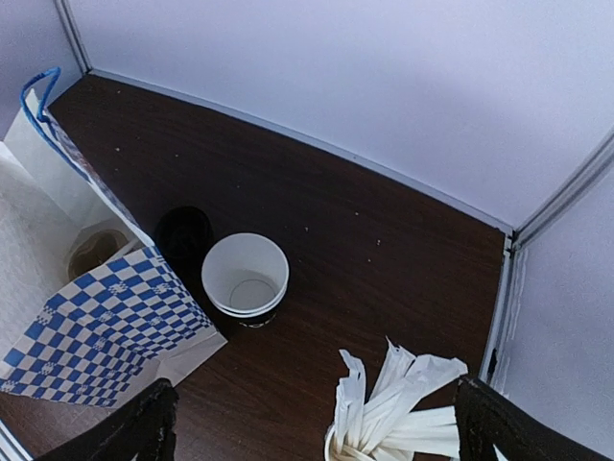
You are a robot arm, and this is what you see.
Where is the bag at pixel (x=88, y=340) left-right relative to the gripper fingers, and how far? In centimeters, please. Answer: 15.9 cm to the left.
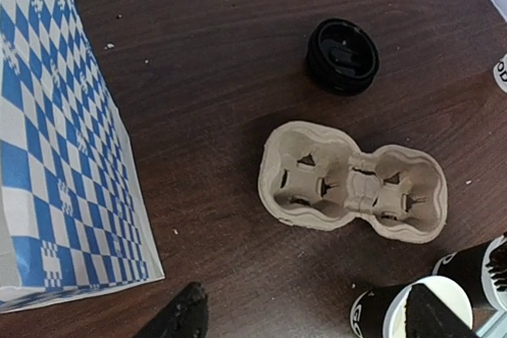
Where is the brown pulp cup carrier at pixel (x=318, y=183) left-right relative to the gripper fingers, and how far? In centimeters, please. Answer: 1.2 cm to the right.
